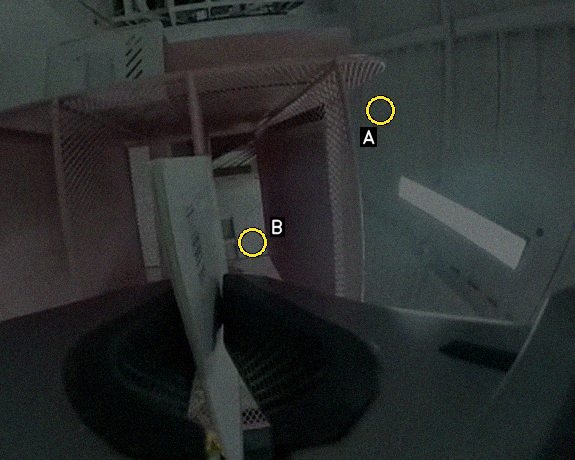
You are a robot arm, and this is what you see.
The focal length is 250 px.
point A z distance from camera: 2.80 meters
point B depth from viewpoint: 5.14 meters
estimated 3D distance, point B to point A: 3.41 meters
